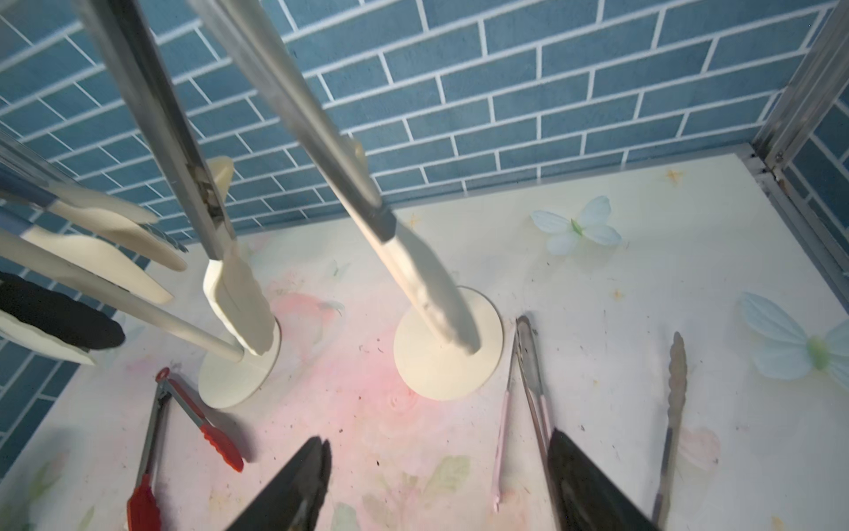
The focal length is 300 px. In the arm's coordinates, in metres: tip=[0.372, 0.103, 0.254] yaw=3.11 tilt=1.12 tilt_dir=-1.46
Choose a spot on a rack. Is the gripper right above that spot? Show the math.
Rack: at (441, 372)
Where the gripper would land: (506, 491)
Offset right in the image ≈ -0.061 m
Offset up in the image ≈ 0.112 m
Image right, in the arm's axes = (cos(yaw), sin(yaw)) = (cos(3.11), sin(3.11)) = (-1.000, 0.032)
Image up, in the arm's axes = (-sin(yaw), cos(yaw)) = (-0.032, -1.000)
Move = offset right × image right + offset up × image up = -0.061 × (-1.000, 0.032) + 0.112 × (-0.032, -1.000) = (0.057, -0.114) m
New position = tip + move = (0.372, 0.103) + (0.057, -0.114) = (0.429, -0.011) m
Length of the move = √(0.057² + (-0.114)²) = 0.127 m
Lined up (within 0.02 m)? 0.127 ≥ 0.02, so no
